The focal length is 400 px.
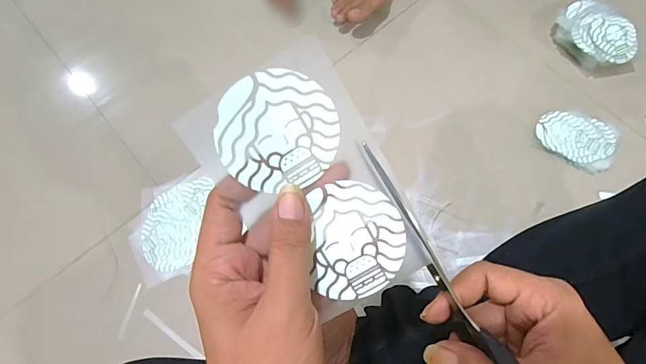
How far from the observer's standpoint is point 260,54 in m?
0.691

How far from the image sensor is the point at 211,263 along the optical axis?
0.210m

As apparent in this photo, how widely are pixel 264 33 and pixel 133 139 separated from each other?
0.287 metres

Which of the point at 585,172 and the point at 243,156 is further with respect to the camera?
the point at 585,172

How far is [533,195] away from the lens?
571 millimetres

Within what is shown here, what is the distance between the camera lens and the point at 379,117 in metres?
0.626

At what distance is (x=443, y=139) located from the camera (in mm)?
612

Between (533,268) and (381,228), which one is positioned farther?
(533,268)

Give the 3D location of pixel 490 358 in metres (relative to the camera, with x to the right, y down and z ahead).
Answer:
(0.094, 0.099, 0.221)

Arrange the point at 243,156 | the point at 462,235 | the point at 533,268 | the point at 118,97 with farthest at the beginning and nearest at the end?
the point at 118,97
the point at 462,235
the point at 533,268
the point at 243,156

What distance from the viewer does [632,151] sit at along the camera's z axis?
0.583 meters

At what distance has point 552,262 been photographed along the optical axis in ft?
1.270

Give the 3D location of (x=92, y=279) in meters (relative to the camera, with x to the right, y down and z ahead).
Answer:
(-0.323, 0.136, 0.555)

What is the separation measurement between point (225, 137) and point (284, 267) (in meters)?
0.077

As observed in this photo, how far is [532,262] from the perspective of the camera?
39.8cm

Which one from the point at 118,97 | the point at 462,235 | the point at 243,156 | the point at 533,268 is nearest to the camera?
the point at 243,156

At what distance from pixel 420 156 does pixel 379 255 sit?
0.399 meters

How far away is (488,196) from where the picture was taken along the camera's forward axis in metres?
0.577

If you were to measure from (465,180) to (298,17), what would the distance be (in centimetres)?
40.1

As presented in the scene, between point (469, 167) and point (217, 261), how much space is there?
47.8cm

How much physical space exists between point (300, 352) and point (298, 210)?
0.238 feet

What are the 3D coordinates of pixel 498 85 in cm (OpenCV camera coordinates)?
(28.2, -15.5, 63.5)

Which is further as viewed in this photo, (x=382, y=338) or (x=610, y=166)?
(x=610, y=166)
